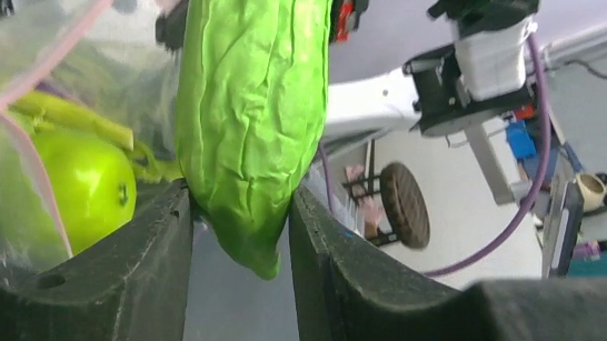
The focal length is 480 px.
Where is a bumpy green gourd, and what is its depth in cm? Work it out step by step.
Position in the image: (254, 60)
Edges: (182, 58), (327, 72)
Apparent size = √((327 − 182)² + (72 − 58)²) = 146 px
Physical size ≈ 3.8 cm
Distance from the camera = focal length × physical size ÷ apparent size = 480 × 3.8 ÷ 146 = 12.5 cm
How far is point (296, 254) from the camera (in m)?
0.122
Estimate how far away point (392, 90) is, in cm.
55.3
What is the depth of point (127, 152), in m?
0.298
